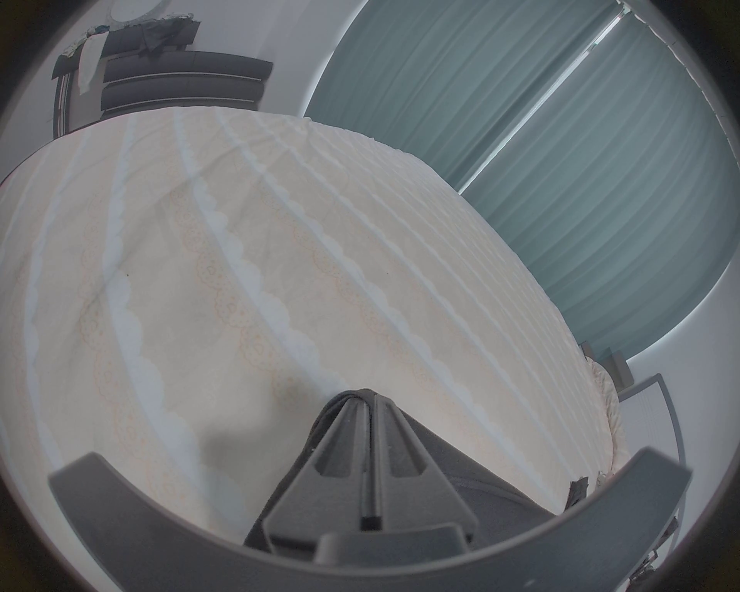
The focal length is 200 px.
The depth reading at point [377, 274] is 0.180 metres.
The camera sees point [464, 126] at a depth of 0.917 metres.
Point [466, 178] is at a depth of 1.060 metres.
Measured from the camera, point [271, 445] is 0.073 metres away.
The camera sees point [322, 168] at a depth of 0.256 metres.
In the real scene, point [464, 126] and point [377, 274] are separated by 1.374 metres, point to point.
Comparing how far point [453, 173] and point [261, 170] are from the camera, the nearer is point [261, 170].
